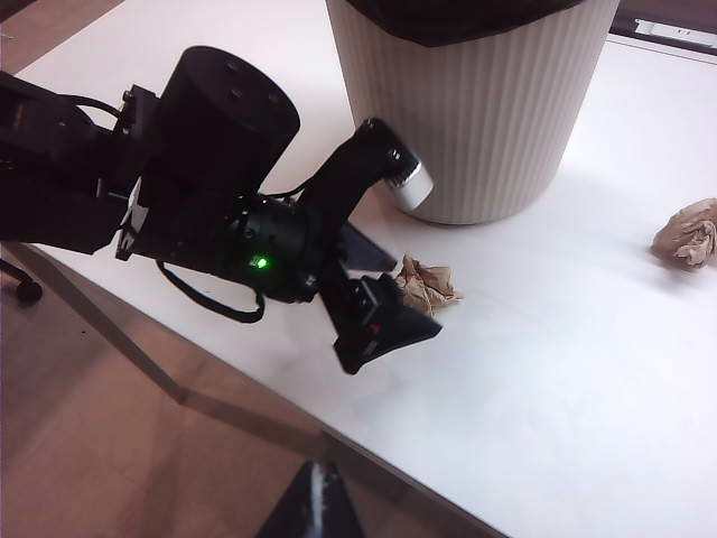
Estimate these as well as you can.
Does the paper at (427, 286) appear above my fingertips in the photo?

yes

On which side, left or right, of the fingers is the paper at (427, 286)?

right

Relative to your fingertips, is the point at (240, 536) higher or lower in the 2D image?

lower

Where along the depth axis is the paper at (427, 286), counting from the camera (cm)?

40.9

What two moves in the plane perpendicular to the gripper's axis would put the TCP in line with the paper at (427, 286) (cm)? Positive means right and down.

(5.3, 14.5)

